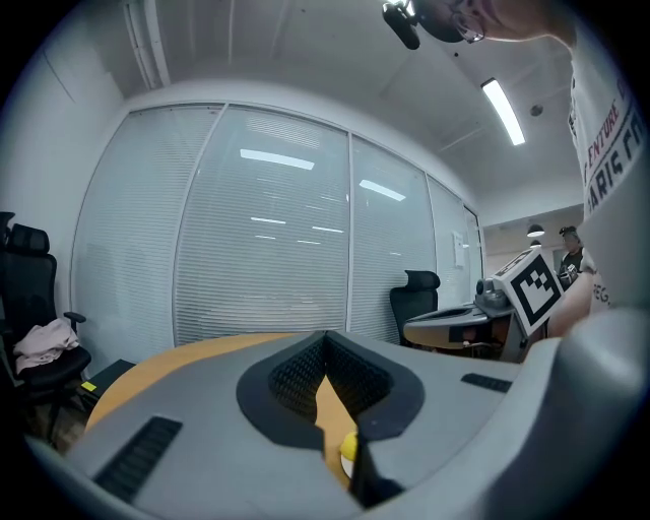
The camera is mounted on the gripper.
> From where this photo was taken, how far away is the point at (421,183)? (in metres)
1.463
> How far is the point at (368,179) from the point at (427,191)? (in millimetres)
881
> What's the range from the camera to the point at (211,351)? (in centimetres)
48.6
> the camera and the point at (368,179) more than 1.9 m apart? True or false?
False.
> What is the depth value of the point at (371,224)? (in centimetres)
111.2
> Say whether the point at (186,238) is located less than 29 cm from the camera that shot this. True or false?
False.
